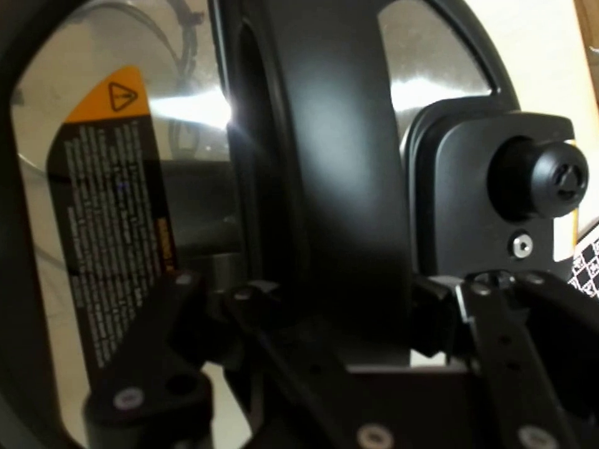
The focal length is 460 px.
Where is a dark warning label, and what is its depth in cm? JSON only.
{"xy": [102, 164], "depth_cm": 14.3}
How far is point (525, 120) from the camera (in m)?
0.176
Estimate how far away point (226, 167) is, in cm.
14.7
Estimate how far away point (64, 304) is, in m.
0.148
